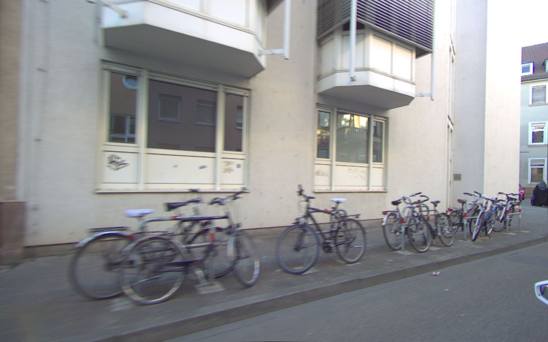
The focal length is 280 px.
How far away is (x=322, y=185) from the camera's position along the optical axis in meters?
7.23

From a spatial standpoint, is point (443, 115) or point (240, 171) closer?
point (240, 171)

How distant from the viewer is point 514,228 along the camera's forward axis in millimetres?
8141

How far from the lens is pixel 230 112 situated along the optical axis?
9.04 m

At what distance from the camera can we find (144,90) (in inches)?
199

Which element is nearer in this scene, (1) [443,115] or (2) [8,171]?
(2) [8,171]

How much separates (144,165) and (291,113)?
3.34 metres

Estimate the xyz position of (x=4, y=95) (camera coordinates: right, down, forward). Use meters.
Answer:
(-3.90, -1.06, 4.03)

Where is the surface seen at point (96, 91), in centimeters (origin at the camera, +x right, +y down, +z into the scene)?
(-299, -131, 468)

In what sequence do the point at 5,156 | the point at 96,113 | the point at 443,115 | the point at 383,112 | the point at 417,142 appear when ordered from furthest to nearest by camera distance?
the point at 443,115, the point at 417,142, the point at 383,112, the point at 96,113, the point at 5,156

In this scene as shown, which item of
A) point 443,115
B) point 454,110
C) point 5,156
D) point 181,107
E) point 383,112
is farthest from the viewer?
point 181,107

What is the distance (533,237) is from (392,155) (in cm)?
404

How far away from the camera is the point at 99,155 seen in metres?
4.73

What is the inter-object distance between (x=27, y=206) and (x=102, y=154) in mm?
1224

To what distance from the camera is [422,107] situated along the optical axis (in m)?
9.29

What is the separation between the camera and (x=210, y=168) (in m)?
5.72

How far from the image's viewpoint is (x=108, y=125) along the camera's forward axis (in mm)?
7996

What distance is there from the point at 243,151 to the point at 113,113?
464 cm

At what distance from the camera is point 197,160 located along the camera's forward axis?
5564 mm

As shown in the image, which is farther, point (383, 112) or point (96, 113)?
point (383, 112)

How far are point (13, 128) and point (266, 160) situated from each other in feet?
13.9

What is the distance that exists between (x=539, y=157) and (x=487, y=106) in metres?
25.9

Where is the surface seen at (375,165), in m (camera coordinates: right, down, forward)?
(2.93, -0.23, 8.29)
